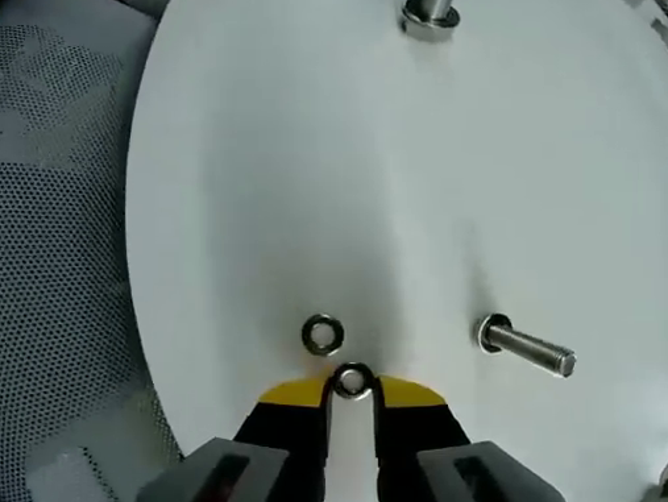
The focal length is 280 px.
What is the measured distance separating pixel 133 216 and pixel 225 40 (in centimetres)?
12.6

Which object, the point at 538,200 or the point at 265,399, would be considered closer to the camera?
the point at 265,399

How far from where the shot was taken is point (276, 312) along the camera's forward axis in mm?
121

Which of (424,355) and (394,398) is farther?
(424,355)

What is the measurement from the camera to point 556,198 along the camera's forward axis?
120 millimetres

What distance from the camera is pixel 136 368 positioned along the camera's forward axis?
4.90 inches

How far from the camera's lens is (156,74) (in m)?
0.135

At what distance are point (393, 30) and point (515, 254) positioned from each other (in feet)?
0.491

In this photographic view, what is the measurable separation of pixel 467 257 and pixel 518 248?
3.1 centimetres

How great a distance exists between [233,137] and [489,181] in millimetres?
131

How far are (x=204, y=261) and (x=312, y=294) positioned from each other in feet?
0.180

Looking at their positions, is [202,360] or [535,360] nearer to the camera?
[535,360]

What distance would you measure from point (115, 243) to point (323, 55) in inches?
6.53

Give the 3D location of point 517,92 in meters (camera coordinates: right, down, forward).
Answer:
(0.113, -0.099, 0.125)

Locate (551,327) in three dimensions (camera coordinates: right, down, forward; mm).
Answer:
(119, 42, 115)

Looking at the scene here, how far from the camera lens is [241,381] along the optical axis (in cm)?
12.0

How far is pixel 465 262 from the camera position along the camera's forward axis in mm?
119

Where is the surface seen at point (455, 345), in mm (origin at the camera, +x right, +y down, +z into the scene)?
(57, 45, 117)

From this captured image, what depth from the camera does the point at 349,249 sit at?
122 mm

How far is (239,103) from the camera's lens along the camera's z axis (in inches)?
5.08

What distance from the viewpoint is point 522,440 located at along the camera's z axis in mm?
111
